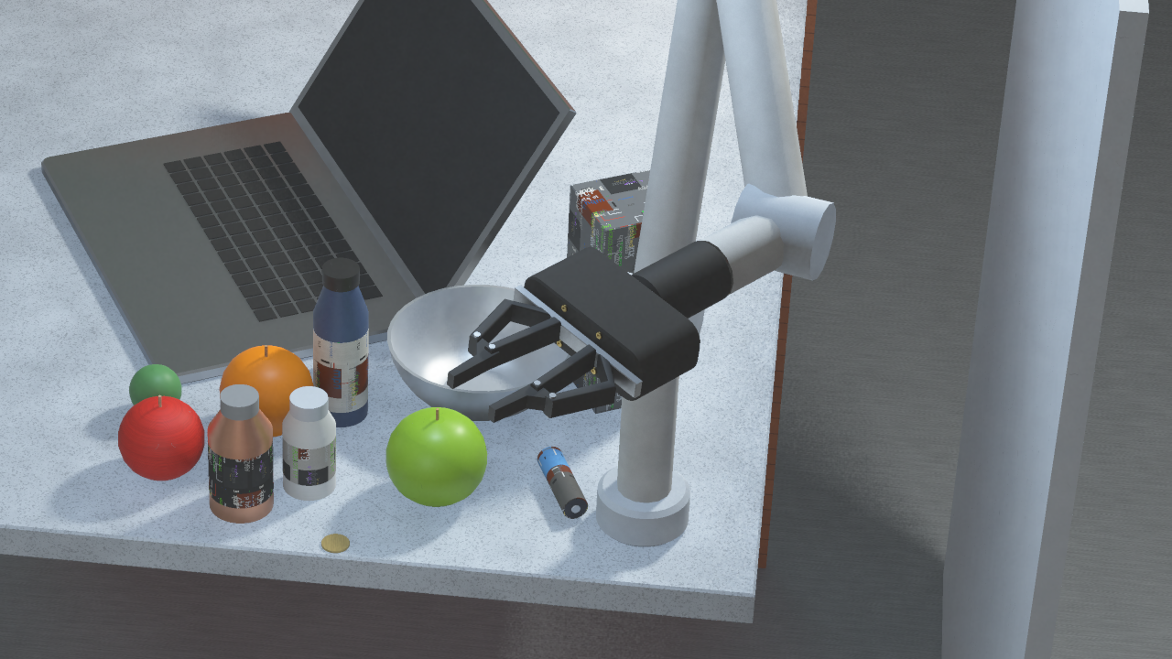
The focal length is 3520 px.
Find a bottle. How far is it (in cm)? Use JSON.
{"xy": [341, 342], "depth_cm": 282.7}
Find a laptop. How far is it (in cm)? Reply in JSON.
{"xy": [320, 187], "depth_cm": 314.7}
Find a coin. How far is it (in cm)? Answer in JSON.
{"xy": [335, 543], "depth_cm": 274.9}
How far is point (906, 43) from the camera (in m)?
4.970
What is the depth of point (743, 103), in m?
2.485
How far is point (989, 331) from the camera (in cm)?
353.4
